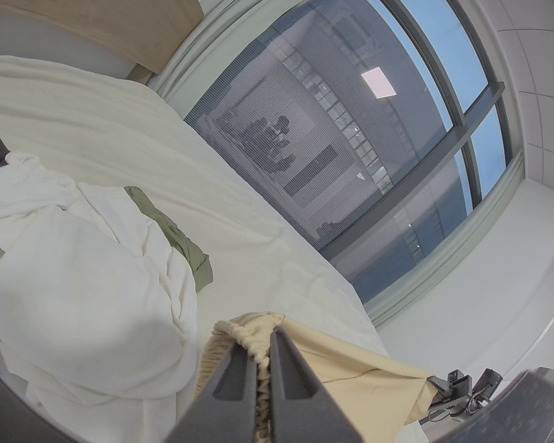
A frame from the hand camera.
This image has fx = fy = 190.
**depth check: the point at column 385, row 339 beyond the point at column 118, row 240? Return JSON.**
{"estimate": true}

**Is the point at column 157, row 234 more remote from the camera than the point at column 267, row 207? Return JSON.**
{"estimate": false}

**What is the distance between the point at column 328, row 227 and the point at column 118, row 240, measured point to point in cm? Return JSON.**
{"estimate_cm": 138.8}

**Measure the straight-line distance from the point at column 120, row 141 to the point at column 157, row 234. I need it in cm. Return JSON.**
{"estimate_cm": 26.5}

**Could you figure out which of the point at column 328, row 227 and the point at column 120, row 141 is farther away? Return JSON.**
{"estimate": "point at column 328, row 227"}

